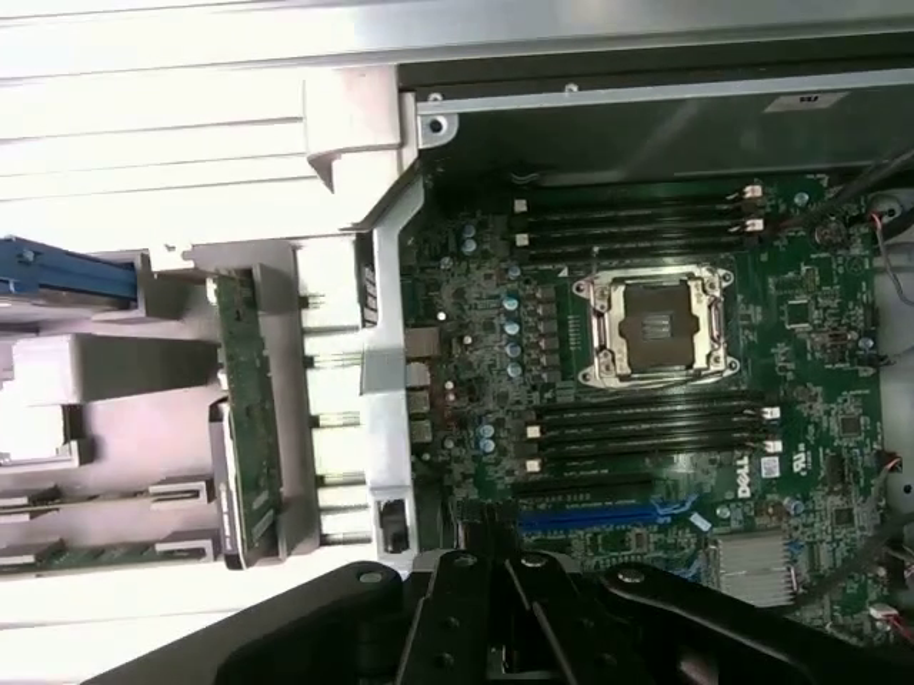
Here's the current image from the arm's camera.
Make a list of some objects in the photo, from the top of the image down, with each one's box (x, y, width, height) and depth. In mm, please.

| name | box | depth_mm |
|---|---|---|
| green computer motherboard | [401, 176, 480, 432] | 353 |
| blue plastic part | [0, 237, 137, 64] | 243 |
| green circuit board card | [210, 270, 71, 298] | 302 |
| blue plastic part | [518, 495, 179, 37] | 351 |
| green circuit board card | [0, 542, 207, 35] | 348 |

